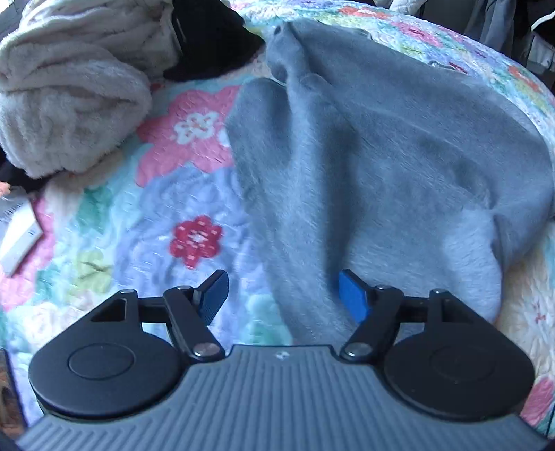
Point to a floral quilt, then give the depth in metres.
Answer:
(146, 222), 0.216 metres

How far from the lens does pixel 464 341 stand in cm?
5.4

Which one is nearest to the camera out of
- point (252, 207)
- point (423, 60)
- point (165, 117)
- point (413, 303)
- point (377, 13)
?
point (413, 303)

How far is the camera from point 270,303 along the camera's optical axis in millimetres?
180

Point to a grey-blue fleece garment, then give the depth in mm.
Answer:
[381, 146], 223 mm

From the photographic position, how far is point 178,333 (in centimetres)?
6.8

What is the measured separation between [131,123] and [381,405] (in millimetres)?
340

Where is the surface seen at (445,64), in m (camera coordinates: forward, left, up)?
(0.389, -0.342, 0.313)

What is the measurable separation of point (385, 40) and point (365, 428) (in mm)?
611

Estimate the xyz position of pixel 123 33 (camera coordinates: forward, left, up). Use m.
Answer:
(0.265, 0.240, 0.277)

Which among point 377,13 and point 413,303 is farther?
point 377,13

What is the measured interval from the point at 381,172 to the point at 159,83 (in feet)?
1.14

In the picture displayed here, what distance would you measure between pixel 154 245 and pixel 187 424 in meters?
0.19

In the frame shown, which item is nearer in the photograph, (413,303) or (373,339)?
(373,339)

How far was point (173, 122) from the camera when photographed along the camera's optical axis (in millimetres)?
284

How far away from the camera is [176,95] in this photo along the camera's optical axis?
314 millimetres

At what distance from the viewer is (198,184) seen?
237 millimetres

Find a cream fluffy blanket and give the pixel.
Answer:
[66,87]

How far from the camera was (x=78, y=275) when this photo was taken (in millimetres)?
186

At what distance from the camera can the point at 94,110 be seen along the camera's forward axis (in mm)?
228
